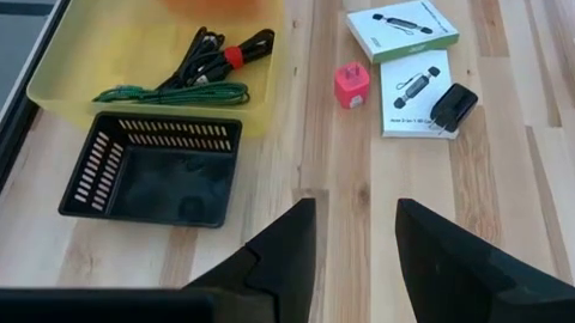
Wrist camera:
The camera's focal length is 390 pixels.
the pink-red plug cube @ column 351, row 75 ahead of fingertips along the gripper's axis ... 34 cm
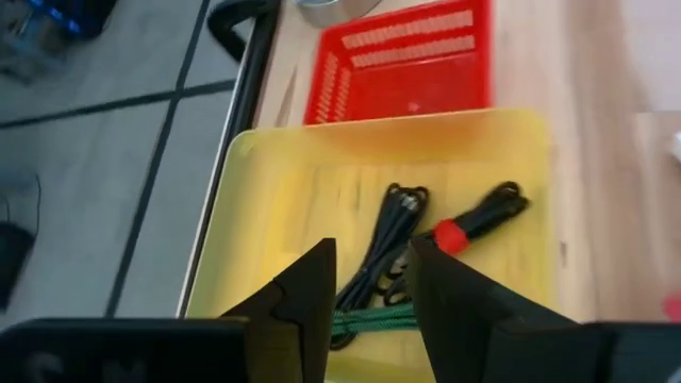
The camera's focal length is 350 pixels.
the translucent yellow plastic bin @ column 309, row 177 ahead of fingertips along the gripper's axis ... 24 cm
